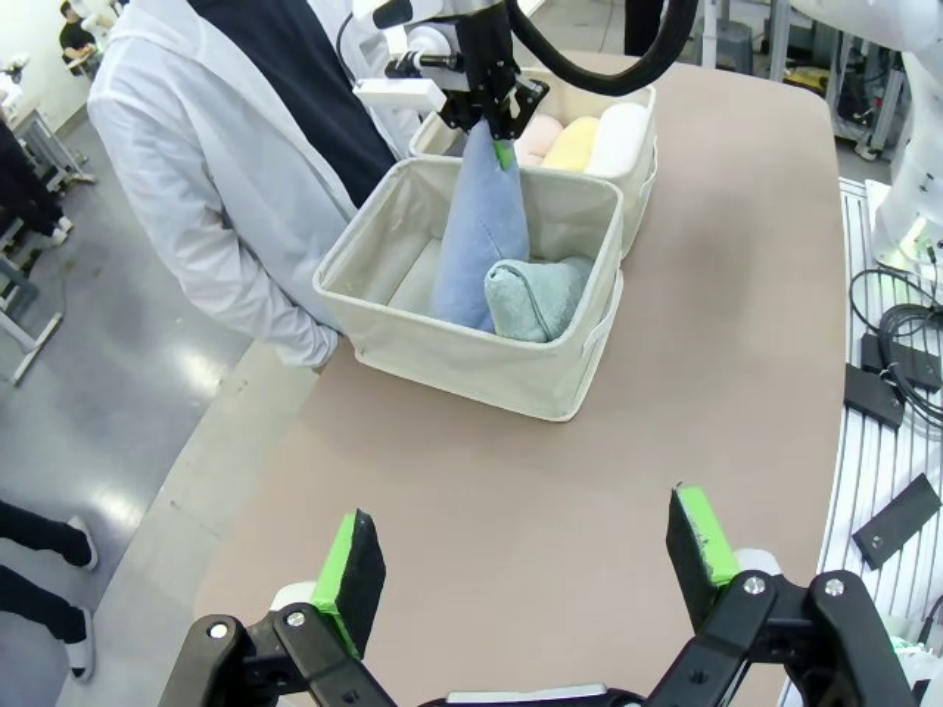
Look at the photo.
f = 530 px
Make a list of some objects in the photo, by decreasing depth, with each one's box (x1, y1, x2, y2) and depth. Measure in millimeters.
- beige fabric storage bin: [410, 69, 657, 258]; 700 mm
- yellow rolled towel: [541, 116, 600, 172]; 665 mm
- beige fabric storage bin: [314, 158, 623, 421]; 648 mm
- white rolled towel: [585, 102, 651, 178]; 624 mm
- black rectangular plate: [844, 364, 905, 430]; 609 mm
- black rectangular plate: [860, 333, 943, 393]; 602 mm
- black rectangular plate: [853, 474, 942, 570]; 505 mm
- teal rolled towel: [485, 256, 592, 343]; 464 mm

